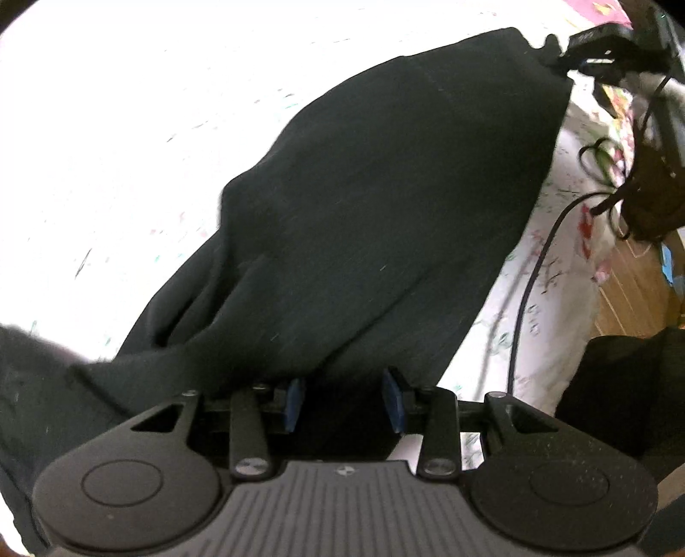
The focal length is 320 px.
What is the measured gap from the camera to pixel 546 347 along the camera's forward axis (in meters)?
0.196

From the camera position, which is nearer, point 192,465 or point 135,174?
point 192,465

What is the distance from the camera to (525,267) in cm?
20.4

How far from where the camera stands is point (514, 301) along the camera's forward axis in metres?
0.198

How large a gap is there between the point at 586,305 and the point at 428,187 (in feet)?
0.598

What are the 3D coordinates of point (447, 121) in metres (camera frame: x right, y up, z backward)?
(0.064, 0.108, -0.171)

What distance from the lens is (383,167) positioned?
16.0 cm

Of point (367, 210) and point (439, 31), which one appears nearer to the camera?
point (367, 210)

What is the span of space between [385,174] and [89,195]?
201mm

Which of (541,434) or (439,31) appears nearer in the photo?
(541,434)

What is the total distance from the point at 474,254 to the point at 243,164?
0.493 ft

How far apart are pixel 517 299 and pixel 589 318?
90 mm

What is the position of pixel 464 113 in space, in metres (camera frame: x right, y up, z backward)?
(0.079, 0.119, -0.174)

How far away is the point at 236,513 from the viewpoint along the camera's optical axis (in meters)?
0.044

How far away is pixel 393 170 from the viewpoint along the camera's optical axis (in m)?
0.160

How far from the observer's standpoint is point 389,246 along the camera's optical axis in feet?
0.499

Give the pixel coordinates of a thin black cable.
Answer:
[533, 274]

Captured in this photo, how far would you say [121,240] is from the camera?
0.164m
